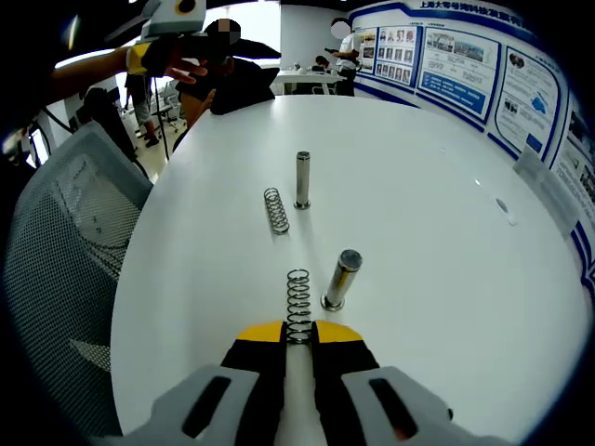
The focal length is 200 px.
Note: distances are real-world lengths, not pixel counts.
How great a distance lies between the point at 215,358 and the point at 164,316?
0.181 feet

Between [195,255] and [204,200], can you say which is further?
[204,200]

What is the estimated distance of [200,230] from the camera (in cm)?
17.3

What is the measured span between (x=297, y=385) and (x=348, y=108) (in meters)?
0.625

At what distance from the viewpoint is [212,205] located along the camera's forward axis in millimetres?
197

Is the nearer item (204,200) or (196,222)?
(196,222)

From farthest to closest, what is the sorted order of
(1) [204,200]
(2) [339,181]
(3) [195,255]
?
(2) [339,181]
(1) [204,200]
(3) [195,255]

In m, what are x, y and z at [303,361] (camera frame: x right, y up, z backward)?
(0.002, -0.083, -0.104)

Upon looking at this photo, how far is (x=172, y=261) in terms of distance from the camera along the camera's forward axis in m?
0.149

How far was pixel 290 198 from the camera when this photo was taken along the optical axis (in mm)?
205

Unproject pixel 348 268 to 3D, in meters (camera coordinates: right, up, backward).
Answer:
(0.021, -0.017, -0.086)

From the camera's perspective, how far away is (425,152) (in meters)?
0.315

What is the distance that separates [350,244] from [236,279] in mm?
98

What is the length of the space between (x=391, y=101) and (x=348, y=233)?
133.76 inches

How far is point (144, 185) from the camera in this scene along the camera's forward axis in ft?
0.735

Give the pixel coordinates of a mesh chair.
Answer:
(56, 279)

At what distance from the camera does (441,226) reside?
0.601ft

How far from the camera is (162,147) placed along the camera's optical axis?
220.5 centimetres
